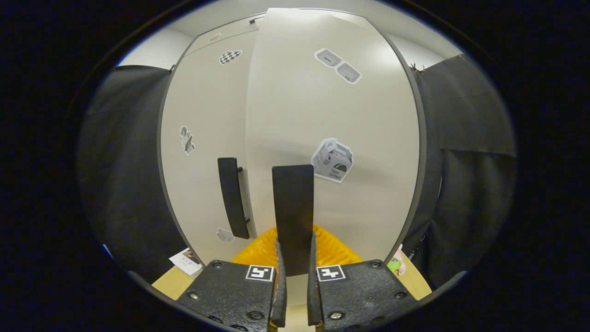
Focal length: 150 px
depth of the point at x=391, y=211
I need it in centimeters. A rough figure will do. 20 cm
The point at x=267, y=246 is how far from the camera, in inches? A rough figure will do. 4 in
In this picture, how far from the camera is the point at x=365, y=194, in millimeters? 196 mm
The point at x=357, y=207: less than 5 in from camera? no
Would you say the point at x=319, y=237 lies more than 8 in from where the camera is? no
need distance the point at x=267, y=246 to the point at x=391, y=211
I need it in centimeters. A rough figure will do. 21 cm
